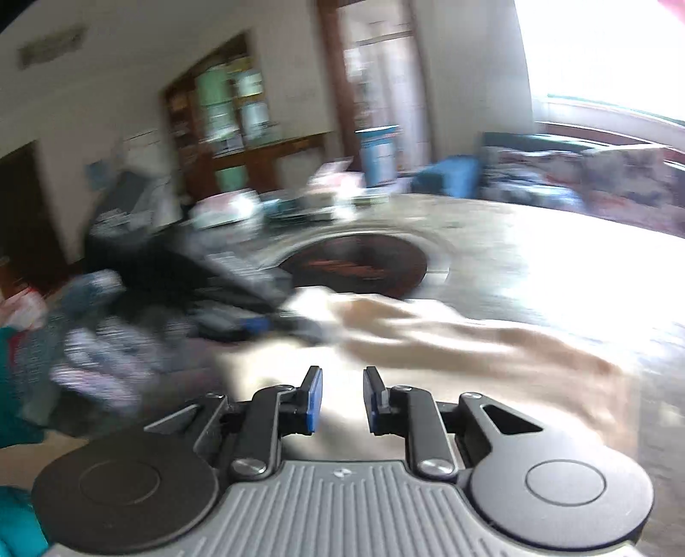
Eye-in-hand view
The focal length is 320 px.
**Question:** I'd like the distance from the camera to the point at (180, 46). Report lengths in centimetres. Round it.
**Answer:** 274 centimetres

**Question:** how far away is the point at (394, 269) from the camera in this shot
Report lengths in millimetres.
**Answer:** 387 millimetres

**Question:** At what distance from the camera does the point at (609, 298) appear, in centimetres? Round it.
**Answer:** 26 centimetres

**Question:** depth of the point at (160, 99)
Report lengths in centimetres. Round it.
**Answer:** 329 centimetres

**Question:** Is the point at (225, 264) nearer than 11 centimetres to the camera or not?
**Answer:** no

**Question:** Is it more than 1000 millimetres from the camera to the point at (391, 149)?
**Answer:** yes

